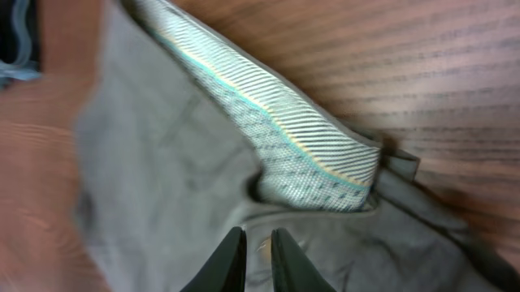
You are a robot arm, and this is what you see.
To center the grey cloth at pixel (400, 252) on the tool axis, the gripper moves 7.2 centimetres to the right and 3.3 centimetres down.
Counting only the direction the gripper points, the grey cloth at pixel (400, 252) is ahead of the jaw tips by 2.6 centimetres.
